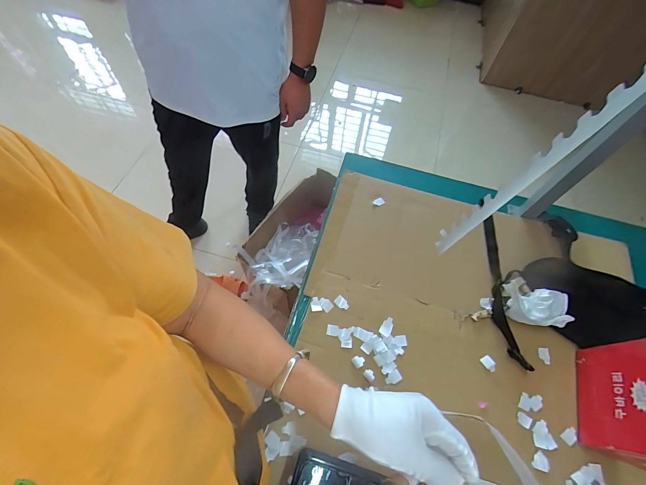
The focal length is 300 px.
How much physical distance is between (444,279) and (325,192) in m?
0.83

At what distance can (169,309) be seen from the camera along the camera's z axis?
27.5 centimetres

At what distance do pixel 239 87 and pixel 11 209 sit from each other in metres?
0.63

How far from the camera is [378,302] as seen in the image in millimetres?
565

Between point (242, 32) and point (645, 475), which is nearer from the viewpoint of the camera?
point (645, 475)

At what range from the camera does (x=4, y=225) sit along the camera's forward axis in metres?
0.15

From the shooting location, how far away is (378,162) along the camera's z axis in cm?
74.9

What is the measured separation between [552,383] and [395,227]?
0.38m

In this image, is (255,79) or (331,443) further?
(255,79)

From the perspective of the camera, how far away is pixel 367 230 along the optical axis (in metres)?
0.66

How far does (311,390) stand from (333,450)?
0.23m

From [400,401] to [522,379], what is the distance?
0.35 metres

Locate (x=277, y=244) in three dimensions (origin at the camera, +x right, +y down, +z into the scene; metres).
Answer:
(-0.187, 0.007, 1.242)

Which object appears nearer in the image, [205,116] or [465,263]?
[465,263]

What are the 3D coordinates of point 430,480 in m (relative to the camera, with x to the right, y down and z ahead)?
(0.091, 0.201, 0.256)

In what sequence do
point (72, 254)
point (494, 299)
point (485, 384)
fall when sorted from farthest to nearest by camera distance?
point (494, 299)
point (485, 384)
point (72, 254)

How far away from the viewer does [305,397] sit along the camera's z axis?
0.30 meters

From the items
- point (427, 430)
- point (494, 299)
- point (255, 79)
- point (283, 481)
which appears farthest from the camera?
point (255, 79)

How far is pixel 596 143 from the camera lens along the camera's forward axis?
49.5 centimetres

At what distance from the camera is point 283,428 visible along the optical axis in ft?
1.51

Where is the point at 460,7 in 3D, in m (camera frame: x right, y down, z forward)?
(0.934, -1.588, 2.056)

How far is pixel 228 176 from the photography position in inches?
49.24

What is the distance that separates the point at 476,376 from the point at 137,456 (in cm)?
50.8
